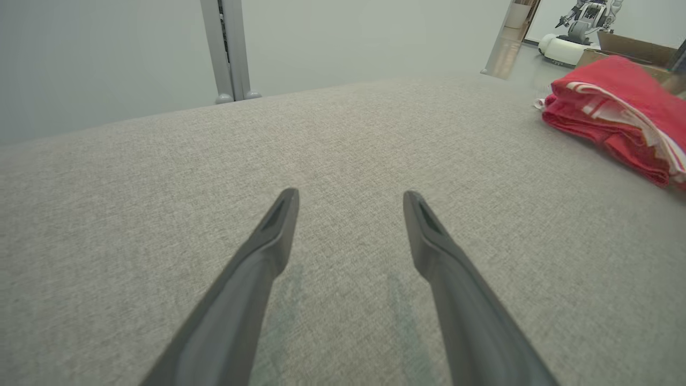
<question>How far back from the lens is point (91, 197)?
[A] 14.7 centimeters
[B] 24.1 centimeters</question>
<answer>[A]</answer>
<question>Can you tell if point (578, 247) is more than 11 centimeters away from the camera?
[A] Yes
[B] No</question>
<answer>[A]</answer>
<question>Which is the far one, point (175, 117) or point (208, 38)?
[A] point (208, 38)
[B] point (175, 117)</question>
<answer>[A]</answer>
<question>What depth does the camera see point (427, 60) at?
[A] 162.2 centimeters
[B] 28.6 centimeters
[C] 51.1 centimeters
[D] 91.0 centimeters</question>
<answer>[D]</answer>
